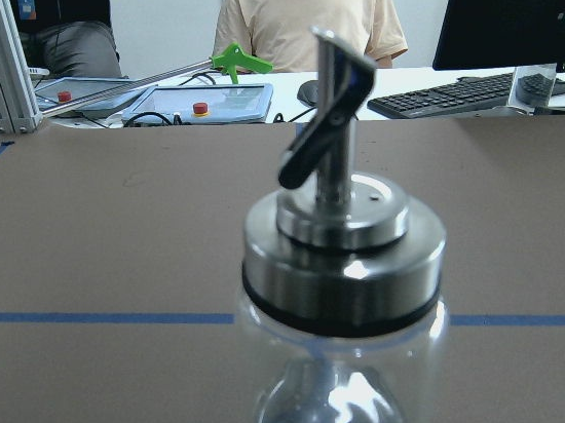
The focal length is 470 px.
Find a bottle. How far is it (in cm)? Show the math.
Pixel: (342, 315)
Edges: (245, 255), (442, 255)
Apparent size = 442 - 245 = 197 px
Physical size ≈ 4.8 cm
Depth = focal length × physical size / apparent size = 470 × 4.8 / 197 = 11.5 cm
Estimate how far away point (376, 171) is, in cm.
52.3
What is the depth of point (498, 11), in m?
0.684
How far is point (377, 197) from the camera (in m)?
0.118
